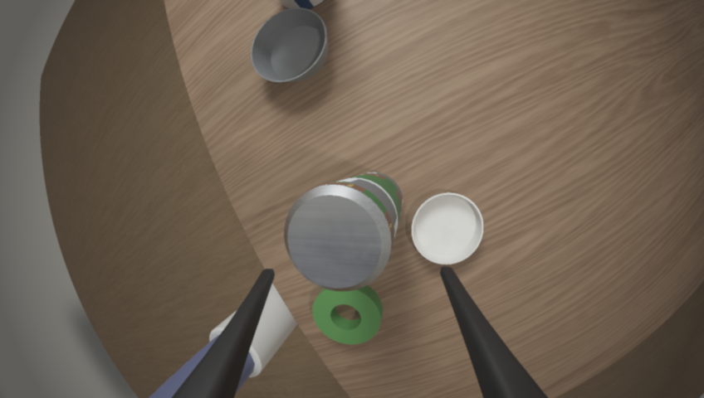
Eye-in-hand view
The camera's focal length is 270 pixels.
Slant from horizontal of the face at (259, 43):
75 degrees
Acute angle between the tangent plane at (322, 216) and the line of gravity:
90 degrees
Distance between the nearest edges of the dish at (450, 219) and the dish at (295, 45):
15.4 centimeters
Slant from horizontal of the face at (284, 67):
0 degrees
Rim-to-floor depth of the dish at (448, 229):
1.1 centimeters
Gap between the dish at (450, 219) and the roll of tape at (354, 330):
6.5 centimeters
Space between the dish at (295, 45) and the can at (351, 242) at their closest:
10.4 centimeters
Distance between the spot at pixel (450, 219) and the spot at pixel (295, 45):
23.1 centimeters
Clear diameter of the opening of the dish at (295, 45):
7.7 centimeters
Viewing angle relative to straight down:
15 degrees
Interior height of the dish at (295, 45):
2.7 centimeters
